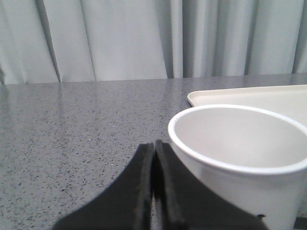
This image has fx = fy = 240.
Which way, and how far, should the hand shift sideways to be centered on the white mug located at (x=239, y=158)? Right 0.075m.
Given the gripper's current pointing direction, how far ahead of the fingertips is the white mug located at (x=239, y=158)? 0.077m.
